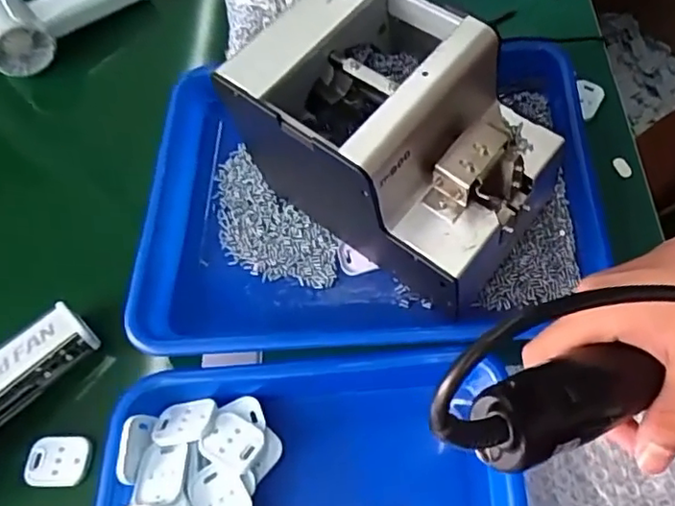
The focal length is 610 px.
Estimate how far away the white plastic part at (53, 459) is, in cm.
39.8
